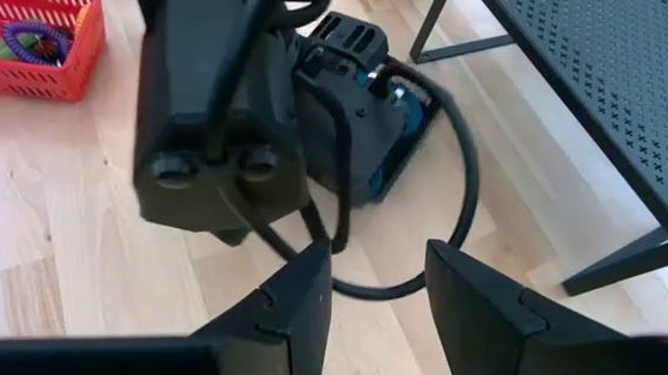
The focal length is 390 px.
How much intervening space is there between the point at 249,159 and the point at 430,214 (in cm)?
28.3

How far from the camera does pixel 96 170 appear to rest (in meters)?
0.344

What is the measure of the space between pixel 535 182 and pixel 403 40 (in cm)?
23.6

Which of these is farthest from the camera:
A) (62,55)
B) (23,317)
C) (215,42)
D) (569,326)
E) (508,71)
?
(508,71)

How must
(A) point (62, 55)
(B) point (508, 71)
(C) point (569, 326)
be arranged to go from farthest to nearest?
(B) point (508, 71) > (A) point (62, 55) > (C) point (569, 326)

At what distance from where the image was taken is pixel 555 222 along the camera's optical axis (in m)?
0.404

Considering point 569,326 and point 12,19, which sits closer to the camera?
point 569,326

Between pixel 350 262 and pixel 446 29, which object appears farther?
pixel 446 29

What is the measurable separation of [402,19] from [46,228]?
450 millimetres

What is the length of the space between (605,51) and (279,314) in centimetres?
38.2

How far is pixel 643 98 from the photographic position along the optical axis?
30.4 centimetres

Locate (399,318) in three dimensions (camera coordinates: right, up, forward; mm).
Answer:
(57, -113, 332)

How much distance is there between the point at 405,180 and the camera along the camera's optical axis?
0.396 m

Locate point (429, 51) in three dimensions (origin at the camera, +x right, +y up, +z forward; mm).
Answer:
(120, 170, 483)

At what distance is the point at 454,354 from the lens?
0.279 feet

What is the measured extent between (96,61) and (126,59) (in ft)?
0.089

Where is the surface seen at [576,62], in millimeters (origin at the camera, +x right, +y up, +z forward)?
(201, 104, 313)

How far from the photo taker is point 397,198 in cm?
38.5

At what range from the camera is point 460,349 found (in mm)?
81

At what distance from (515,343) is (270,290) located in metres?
0.043

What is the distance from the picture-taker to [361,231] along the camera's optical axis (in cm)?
36.2

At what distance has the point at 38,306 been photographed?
0.289 m

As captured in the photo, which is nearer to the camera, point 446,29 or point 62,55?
point 62,55
